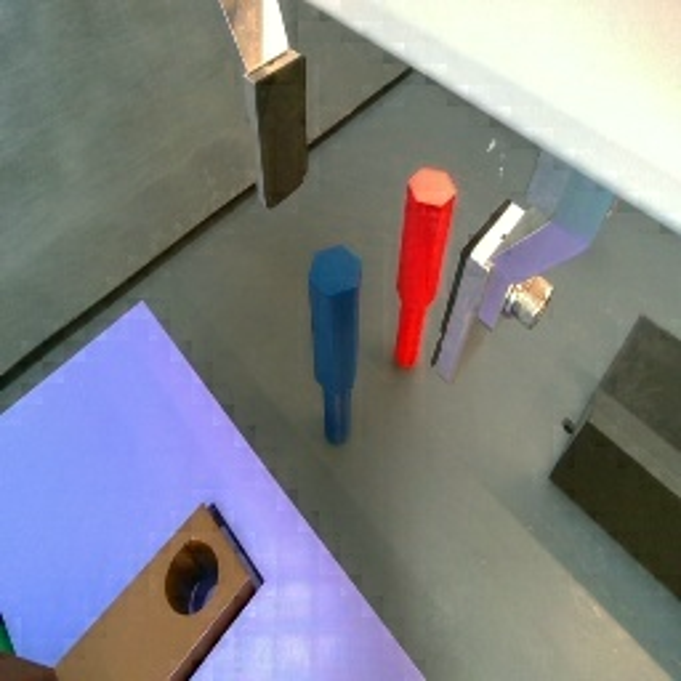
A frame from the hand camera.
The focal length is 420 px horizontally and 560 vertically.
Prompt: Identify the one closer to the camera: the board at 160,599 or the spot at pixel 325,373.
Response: The board at 160,599

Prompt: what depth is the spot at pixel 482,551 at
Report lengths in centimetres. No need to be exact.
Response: Roughly 21 cm

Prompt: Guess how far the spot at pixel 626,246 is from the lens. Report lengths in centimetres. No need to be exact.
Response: Roughly 32 cm

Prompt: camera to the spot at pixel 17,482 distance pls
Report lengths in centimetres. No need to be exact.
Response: Roughly 18 cm

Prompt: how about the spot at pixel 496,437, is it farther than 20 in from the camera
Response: No

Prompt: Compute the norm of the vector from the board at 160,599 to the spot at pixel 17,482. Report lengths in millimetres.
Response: Roughly 85 mm

